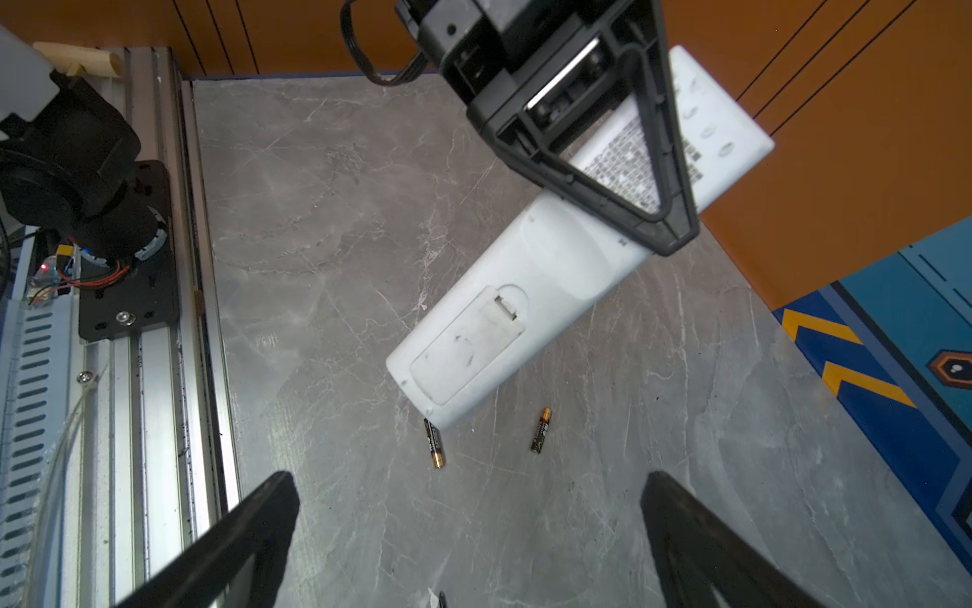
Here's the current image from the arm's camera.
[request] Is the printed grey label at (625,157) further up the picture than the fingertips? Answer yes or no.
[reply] Yes.
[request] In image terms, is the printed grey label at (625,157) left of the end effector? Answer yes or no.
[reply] No.
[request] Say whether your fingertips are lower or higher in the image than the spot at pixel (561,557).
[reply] In the image, the fingertips appear higher than the spot at pixel (561,557).
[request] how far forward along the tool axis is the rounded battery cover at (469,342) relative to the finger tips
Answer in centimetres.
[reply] 7.0 centimetres ahead.
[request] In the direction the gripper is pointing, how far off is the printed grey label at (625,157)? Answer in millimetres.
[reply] Around 75 millimetres forward.
